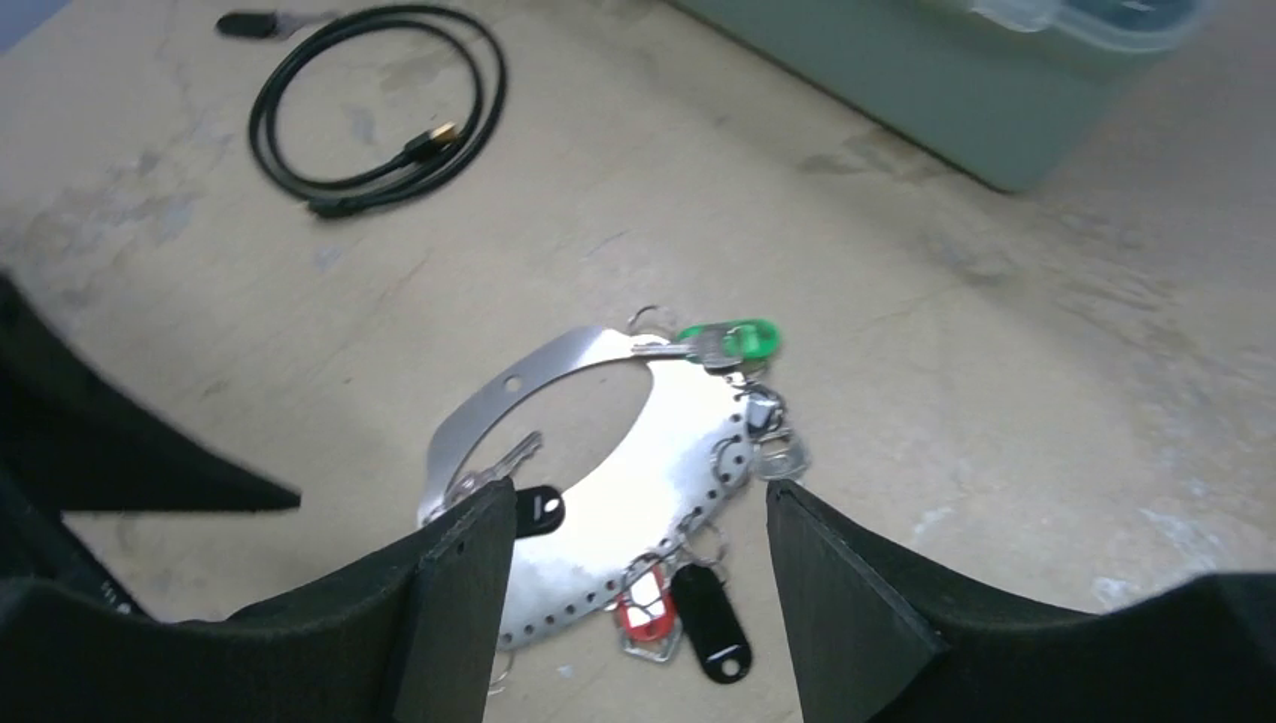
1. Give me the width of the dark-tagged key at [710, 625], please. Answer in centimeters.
2.2 cm.
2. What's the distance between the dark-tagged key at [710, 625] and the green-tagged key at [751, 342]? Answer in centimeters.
12.7 cm.
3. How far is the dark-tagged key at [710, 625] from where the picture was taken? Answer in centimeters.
26.3 cm.
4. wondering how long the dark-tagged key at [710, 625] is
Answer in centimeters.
4.8 cm.
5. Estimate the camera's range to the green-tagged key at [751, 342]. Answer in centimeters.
30.9 cm.
